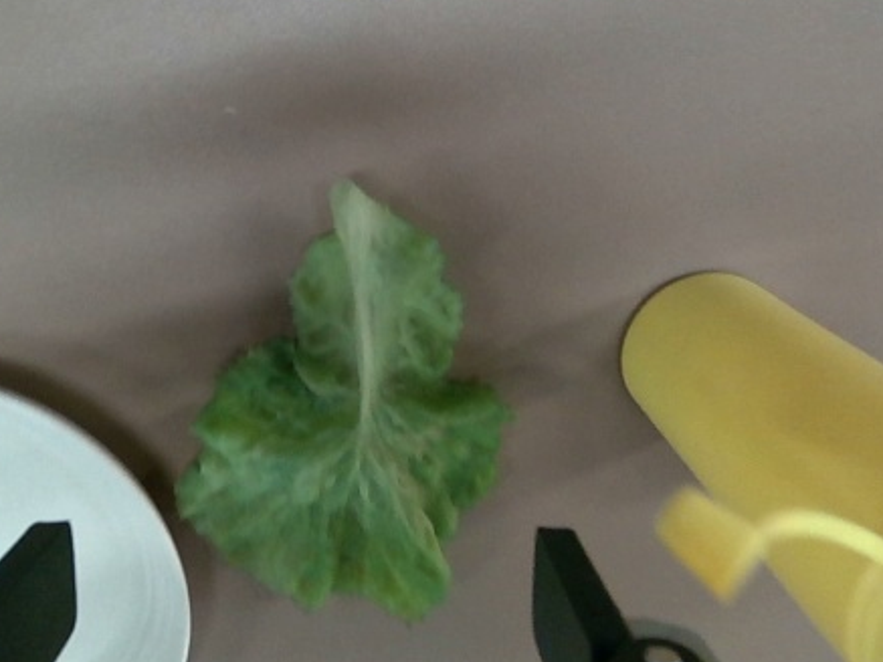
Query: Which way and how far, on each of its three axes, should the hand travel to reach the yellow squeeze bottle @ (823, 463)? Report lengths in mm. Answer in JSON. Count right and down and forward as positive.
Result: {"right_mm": 123, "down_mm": -8, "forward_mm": 24}
